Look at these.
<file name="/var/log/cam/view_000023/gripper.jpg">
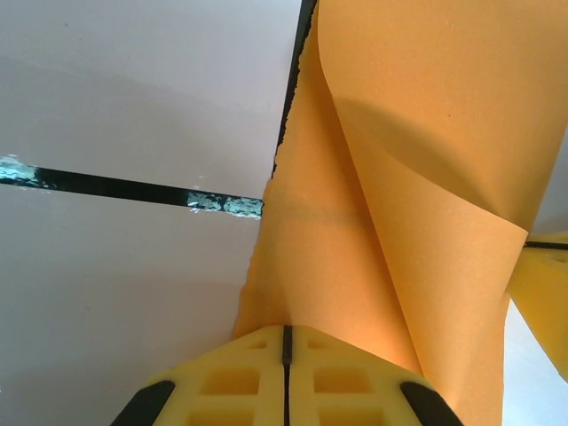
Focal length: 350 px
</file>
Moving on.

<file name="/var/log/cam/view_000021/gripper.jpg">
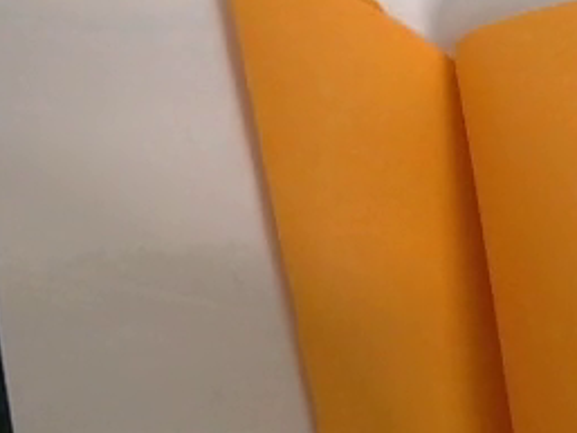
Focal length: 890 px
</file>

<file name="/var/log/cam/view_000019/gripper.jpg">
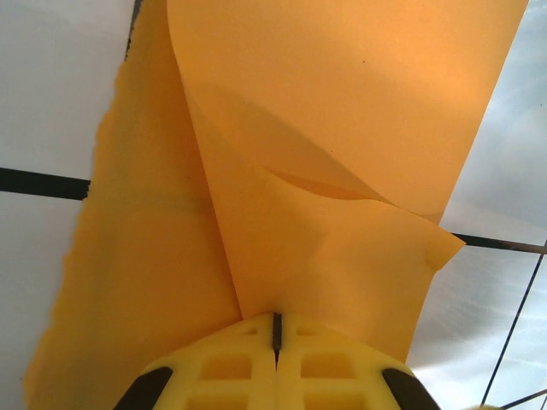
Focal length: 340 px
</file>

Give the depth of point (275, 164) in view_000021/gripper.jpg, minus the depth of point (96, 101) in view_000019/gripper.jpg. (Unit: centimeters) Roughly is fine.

3 centimetres.

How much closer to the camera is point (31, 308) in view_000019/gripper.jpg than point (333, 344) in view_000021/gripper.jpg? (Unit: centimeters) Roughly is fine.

3 centimetres.

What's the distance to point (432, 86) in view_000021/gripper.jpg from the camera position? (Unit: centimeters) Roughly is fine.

About 10 centimetres.

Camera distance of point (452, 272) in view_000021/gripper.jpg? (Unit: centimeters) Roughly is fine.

About 10 centimetres.

